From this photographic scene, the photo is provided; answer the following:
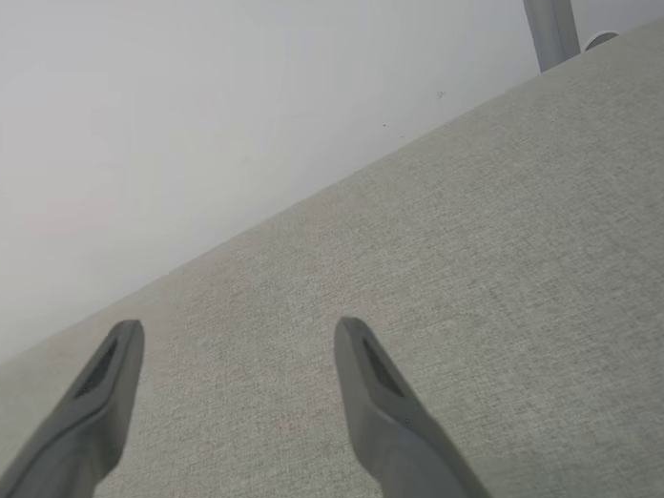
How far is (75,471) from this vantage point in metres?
0.067

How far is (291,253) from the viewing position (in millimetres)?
353

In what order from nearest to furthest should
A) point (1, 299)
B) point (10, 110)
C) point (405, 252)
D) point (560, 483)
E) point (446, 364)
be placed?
point (560, 483) → point (446, 364) → point (405, 252) → point (10, 110) → point (1, 299)

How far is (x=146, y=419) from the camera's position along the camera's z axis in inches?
11.38

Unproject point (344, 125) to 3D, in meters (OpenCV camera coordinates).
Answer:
(0.013, -0.139, 0.551)

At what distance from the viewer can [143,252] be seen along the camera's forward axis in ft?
1.933

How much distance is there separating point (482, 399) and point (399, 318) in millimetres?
62

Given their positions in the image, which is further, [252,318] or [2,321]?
[2,321]

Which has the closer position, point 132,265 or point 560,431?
point 560,431

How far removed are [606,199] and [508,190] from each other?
1.95 inches

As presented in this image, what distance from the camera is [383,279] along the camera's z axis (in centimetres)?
28.9

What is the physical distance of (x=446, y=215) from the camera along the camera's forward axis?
0.309 meters

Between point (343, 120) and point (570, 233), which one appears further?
point (343, 120)

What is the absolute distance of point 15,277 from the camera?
0.572 metres

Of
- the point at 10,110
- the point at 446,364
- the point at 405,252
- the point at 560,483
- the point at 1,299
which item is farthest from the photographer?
the point at 1,299

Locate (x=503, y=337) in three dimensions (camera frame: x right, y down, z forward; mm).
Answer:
(74, 39, 231)

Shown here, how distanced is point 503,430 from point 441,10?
43.8cm

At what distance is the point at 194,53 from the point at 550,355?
427 millimetres

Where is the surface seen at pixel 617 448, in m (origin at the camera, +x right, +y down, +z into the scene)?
(0.097, 0.069, 0.184)

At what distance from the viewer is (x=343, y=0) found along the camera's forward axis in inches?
19.02

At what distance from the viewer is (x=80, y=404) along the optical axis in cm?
7.4

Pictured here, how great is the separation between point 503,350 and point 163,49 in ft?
1.404

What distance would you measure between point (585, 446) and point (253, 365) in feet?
0.540
